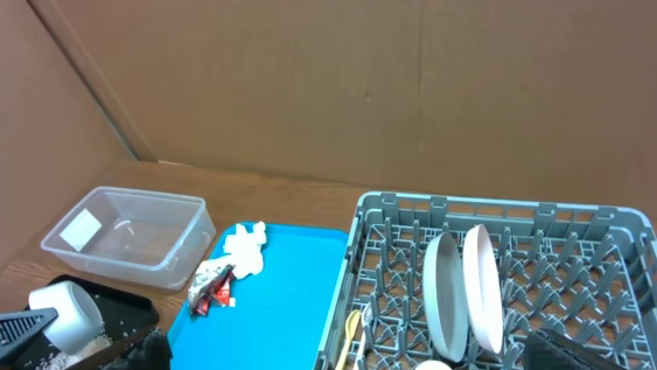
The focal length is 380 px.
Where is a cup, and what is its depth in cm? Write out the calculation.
Pixel: (72, 330)
Opposite edges: (52, 285), (84, 346)
Span in the image = sqrt((84 - 52)**2 + (346 - 285)**2) = 69 px
Physical span ~ 10.5 cm
Depth = focal length * physical span / span in the image = 380 * 10.5 / 69 = 57.8 cm
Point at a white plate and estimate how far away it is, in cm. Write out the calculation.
Pixel: (444, 321)
Opposite edges: (437, 237), (452, 360)
Span in the image = sqrt((452 - 437)**2 + (360 - 237)**2) = 124 px
Physical span ~ 16.8 cm
Depth = focal length * physical span / span in the image = 380 * 16.8 / 124 = 51.5 cm
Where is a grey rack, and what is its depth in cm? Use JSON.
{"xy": [588, 287], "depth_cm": 63.6}
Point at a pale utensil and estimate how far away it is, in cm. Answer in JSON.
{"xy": [353, 320], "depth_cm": 63.3}
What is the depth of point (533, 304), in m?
0.626
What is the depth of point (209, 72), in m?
0.813
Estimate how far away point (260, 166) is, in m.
0.986
